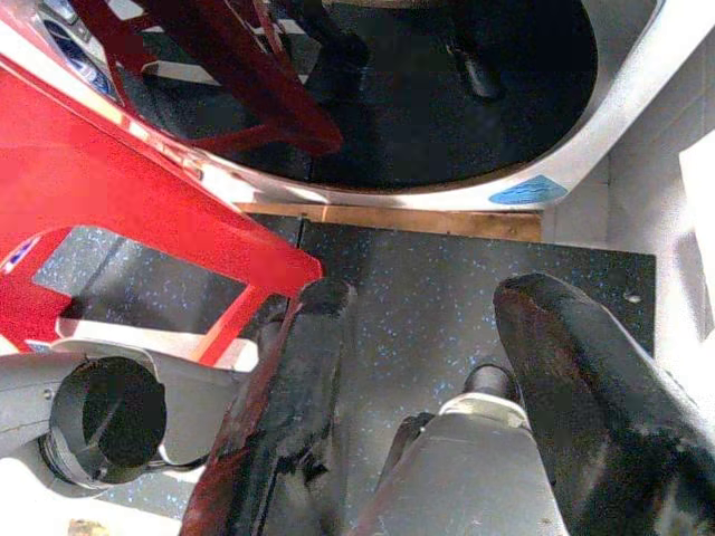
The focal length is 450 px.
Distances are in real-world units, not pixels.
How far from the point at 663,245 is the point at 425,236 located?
308 millimetres

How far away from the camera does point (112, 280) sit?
0.741 m

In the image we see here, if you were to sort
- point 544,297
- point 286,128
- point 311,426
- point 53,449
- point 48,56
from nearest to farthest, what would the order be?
point 311,426, point 544,297, point 53,449, point 48,56, point 286,128

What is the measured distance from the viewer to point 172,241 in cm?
39.6

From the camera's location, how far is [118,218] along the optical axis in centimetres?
34.2

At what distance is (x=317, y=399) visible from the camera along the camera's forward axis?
0.195ft

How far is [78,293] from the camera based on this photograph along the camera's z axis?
75.3 centimetres

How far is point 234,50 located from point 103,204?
0.202m

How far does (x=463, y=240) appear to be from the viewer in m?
0.641

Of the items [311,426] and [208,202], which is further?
[208,202]

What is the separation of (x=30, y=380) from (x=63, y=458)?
2.04 inches

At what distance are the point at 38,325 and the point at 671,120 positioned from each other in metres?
0.955

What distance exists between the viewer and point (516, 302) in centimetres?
8.9

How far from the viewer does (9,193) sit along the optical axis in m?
0.275

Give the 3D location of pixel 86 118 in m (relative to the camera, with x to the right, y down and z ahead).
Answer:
(-0.188, -0.099, 0.308)

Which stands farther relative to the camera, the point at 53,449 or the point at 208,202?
the point at 208,202

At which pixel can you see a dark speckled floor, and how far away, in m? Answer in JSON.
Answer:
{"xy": [447, 278], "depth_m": 0.634}

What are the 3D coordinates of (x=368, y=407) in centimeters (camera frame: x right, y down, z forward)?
(1.2, 20.0, 62.3)
